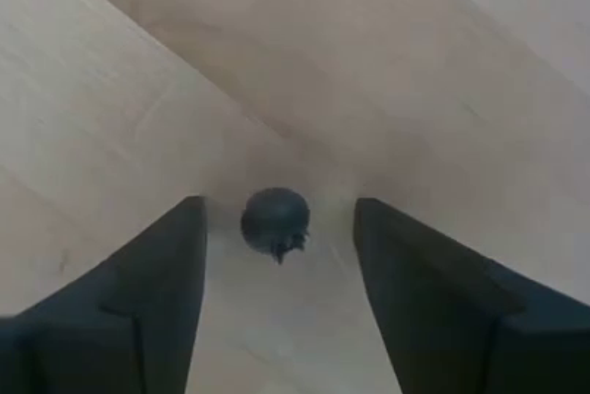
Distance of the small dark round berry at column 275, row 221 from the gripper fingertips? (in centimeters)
The small dark round berry at column 275, row 221 sits 1.1 centimeters from the gripper's fingertips.
